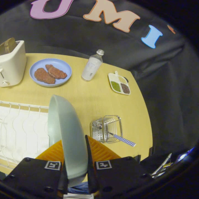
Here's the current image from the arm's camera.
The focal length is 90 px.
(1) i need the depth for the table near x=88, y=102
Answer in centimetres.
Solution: Approximately 40.1 centimetres.
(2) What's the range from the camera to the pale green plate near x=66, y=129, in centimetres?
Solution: Approximately 8.5 centimetres.
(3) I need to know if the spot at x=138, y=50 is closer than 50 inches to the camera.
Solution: Yes.
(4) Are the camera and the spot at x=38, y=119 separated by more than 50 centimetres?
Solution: No.
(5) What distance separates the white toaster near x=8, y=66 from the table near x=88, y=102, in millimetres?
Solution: Approximately 377 millimetres.
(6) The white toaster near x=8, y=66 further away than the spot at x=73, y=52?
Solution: No.
